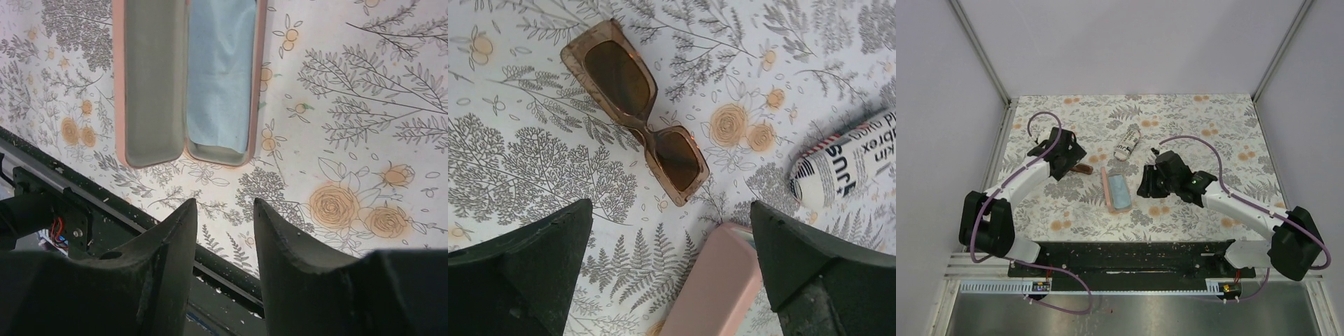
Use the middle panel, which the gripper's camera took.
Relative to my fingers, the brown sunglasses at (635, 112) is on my left.
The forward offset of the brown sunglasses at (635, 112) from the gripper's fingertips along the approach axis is 7.1 cm.
